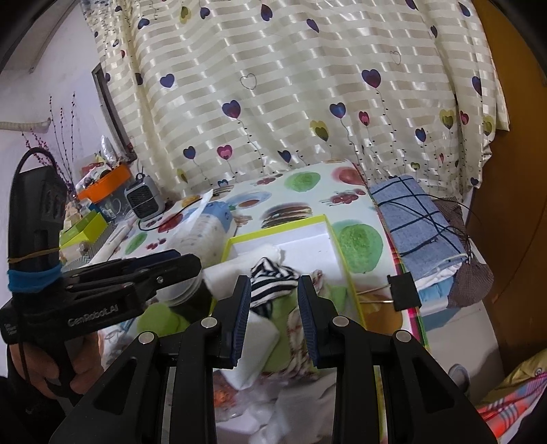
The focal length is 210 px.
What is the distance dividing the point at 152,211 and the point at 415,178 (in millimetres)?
908

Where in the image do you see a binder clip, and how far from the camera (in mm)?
(405, 290), 195 mm

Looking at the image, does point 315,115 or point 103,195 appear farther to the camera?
point 103,195

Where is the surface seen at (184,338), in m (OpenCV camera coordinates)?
(-0.033, 0.042, 0.068)

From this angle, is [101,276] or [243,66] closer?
[101,276]

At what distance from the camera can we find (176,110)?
22.22 inches

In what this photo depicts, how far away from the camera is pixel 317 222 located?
0.301 meters

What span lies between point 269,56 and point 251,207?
17.86 inches

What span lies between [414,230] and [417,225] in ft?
0.062

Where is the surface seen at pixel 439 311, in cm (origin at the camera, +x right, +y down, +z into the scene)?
(50.4, 24.9, 44.5)

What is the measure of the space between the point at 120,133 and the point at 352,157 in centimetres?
98.9

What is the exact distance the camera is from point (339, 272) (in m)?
0.245

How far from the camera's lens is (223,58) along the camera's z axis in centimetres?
46.2

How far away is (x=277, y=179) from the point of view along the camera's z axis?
1.736 ft

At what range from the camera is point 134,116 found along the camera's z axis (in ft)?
1.742

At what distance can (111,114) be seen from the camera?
0.643 metres

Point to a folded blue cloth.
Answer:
(417, 225)

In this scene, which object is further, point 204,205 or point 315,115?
point 315,115

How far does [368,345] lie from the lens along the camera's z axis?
0.062m
